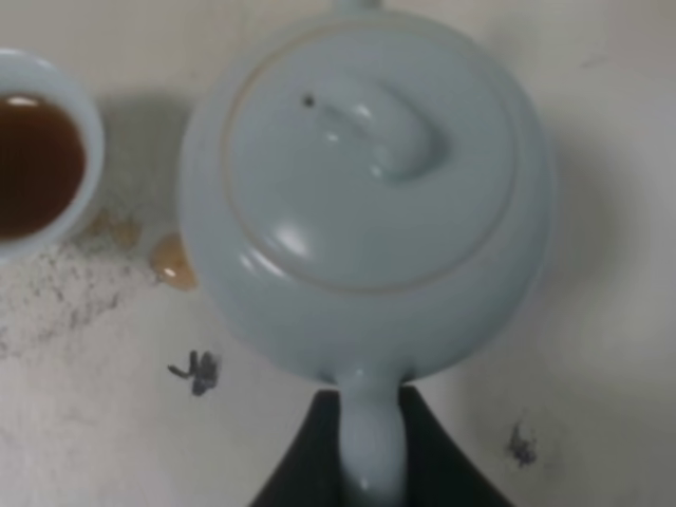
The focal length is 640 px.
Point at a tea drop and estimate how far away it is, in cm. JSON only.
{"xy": [172, 262], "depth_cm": 20.2}
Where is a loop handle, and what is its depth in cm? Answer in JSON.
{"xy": [373, 445], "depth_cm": 9.2}
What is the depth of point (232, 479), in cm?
18.9
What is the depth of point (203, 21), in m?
0.22
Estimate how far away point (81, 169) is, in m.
0.17
